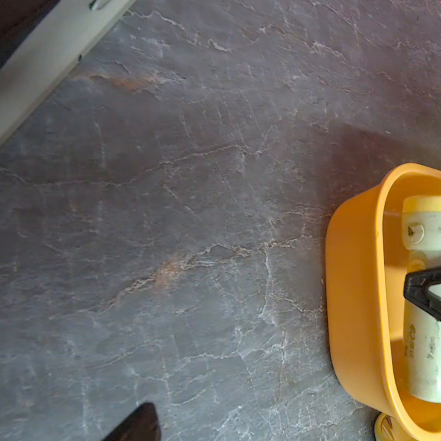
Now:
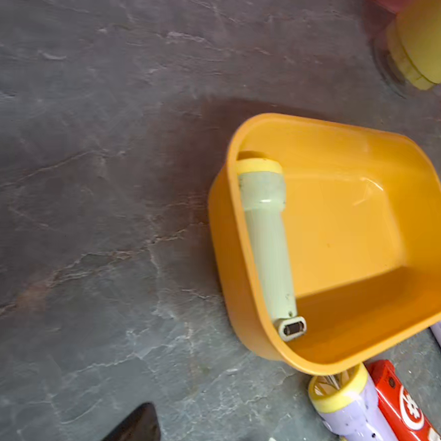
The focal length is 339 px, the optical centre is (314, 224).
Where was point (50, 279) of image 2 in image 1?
[184, 262]
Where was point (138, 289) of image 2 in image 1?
[251, 288]
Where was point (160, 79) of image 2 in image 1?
[300, 87]
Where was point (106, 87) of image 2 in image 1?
[257, 85]
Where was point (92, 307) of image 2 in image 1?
[212, 297]
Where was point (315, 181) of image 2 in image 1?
hidden
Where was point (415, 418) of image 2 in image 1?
out of view
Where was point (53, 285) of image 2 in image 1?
[186, 268]
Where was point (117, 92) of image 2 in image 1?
[264, 92]
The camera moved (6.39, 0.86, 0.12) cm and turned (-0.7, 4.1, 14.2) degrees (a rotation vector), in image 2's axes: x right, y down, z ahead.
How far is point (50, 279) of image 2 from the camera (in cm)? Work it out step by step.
In image 1: (184, 262)
Lens distortion: small
Corrected for the turn = (184, 262) rotated by (0.7, -4.1, -14.2) degrees = (169, 294)
Shift in x = 169 - 50 = 119 px
Pixels from centre = 169 - 314 = -145 px
Depth = (focal length * move right - pixels from centre * move ahead) / shift = (339 * 6.39 - (-145) * 0.12) / 119 = (2166.21 - (-17.4)) / 119 = 2183.61 / 119 = 18.3 cm
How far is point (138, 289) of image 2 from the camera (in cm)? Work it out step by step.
In image 1: (251, 288)
Lens distortion: small, but non-square pixels can throw off triangulation
Depth ~ 20.9 cm
